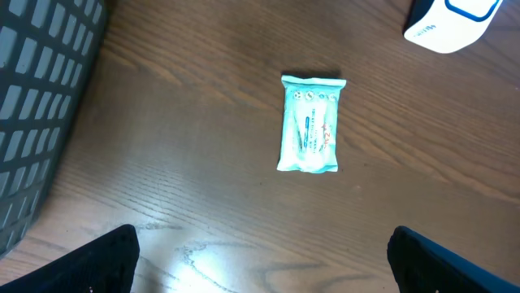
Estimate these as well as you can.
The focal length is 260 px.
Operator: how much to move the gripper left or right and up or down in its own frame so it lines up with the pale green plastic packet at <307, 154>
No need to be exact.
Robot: Right by 6 cm, down by 10 cm.
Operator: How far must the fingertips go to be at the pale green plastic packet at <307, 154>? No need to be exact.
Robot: About 27 cm.
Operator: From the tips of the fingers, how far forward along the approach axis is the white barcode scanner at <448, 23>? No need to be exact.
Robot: About 32 cm.
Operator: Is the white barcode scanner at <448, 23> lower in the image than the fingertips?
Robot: No.
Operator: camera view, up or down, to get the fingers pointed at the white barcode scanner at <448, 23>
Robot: Up.
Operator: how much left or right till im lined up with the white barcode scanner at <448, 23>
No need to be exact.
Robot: Right by 25 cm.
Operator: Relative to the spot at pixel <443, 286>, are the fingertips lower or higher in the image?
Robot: Higher.
